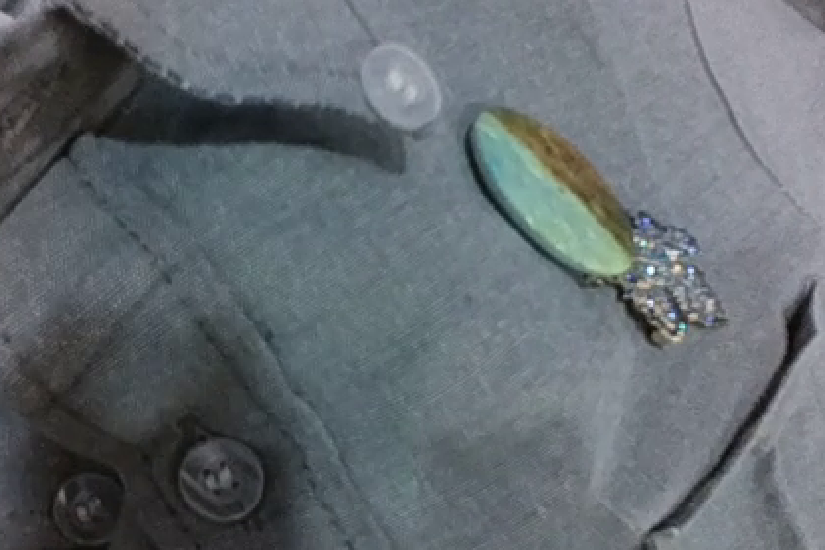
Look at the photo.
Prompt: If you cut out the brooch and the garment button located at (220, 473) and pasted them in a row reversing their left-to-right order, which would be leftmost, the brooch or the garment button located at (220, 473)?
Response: The brooch

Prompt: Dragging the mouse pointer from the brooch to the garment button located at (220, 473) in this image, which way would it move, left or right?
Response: Left

